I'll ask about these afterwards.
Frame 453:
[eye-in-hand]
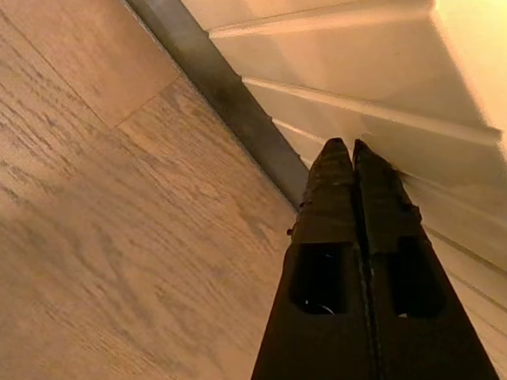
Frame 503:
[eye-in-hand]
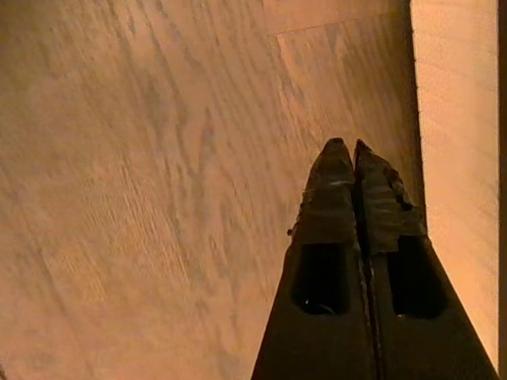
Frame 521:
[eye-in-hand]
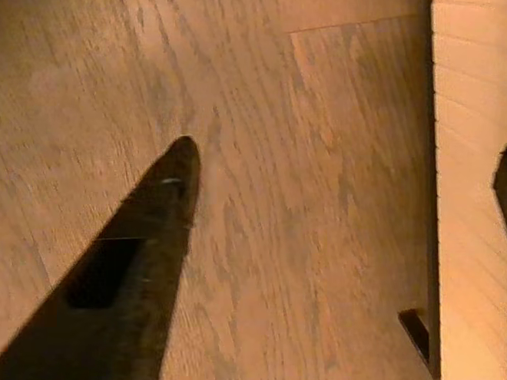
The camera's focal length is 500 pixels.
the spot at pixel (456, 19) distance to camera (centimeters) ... 29.2
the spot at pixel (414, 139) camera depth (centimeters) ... 48.6
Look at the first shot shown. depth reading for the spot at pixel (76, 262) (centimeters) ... 48.7
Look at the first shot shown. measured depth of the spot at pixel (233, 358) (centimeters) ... 55.9
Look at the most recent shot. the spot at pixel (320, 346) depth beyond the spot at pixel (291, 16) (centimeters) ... 14.0
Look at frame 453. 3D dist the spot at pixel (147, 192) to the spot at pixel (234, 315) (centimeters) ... 16.7
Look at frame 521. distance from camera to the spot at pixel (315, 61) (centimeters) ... 44.9
